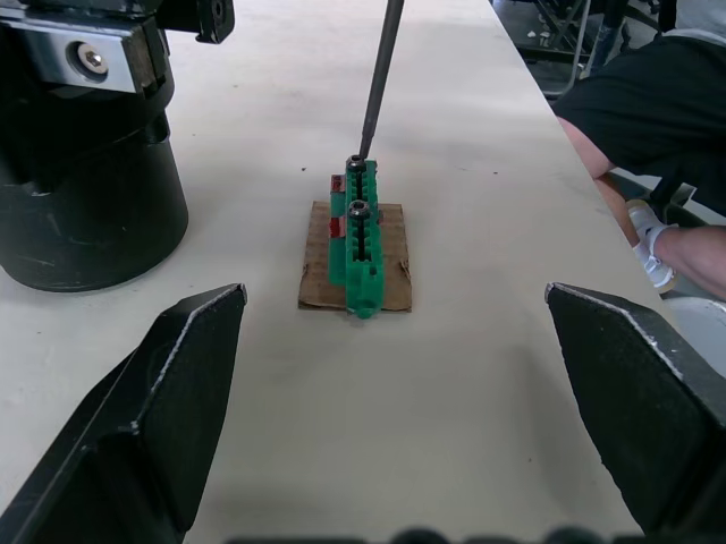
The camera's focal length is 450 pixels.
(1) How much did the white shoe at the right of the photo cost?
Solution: The photo doesn't show what the shoe cost, so I can't tell.
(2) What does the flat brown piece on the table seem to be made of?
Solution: It seems to be made of cardboard.
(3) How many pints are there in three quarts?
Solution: There are six pints in three quarts.
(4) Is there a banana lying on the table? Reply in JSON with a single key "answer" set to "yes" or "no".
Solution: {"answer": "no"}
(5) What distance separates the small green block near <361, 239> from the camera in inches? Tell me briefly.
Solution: It's about 4.5 inches away.
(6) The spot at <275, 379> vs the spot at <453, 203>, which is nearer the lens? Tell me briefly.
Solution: That's the spot at <275, 379>.
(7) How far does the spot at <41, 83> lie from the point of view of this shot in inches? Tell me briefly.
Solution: I'd say 2.9 inches.
